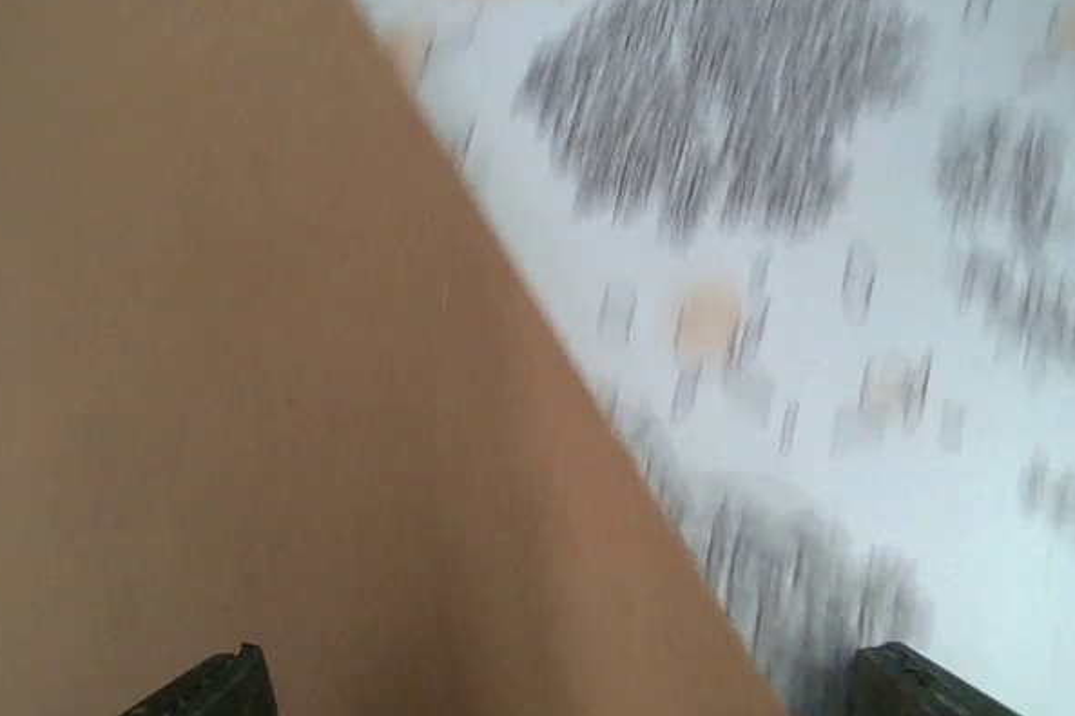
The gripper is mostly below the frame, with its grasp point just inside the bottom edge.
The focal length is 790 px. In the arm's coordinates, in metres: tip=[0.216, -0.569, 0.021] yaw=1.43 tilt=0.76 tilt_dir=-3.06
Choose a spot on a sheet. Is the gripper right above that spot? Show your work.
Sheet: pixel (898, 212)
Where the gripper would land: (569, 692)
Gap right in the image ≈ 0.049 m
Gap up in the image ≈ 0.063 m
Image right, in the arm's axes = (cos(yaw), sin(yaw)) = (cos(1.43), sin(1.43)) = (0.140, 0.990)
Image up, in the arm's axes = (-sin(yaw), cos(yaw)) = (-0.990, 0.140)
Move = gap right × image right + gap up × image up = 0.049 × (0.140, 0.990) + 0.063 × (-0.990, 0.140) = (-0.056, 0.057) m
New position = tip + move = (0.216, -0.569) + (-0.056, 0.057) = (0.160, -0.512) m
Length of the move = √((-0.056)² + 0.057²) = 0.080 m
Lined up (within 0.02 m)? 0.080 ≥ 0.02, so no
